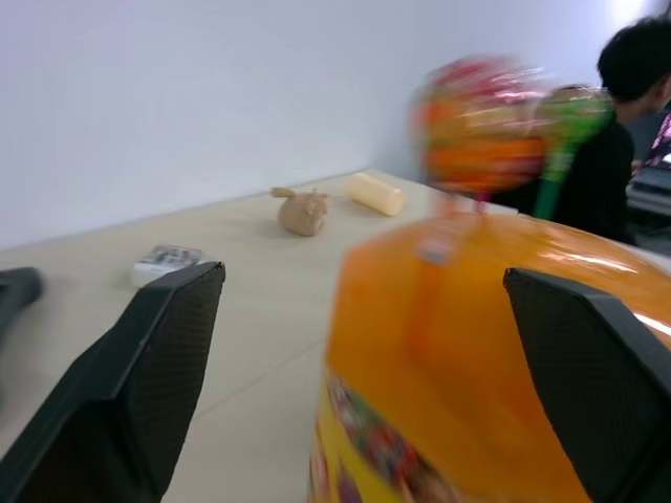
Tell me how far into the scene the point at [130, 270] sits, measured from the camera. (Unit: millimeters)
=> Looks like 485 mm.
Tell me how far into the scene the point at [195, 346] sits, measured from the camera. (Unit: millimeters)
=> Looks like 82 mm.
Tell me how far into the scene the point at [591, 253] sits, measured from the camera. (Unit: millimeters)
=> Looks like 127 mm.
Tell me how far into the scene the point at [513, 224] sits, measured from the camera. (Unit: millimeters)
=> Looks like 143 mm.
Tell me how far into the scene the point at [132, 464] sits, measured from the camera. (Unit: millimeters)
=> Looks like 62 mm.
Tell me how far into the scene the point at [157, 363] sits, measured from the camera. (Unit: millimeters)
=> Looks like 65 mm.
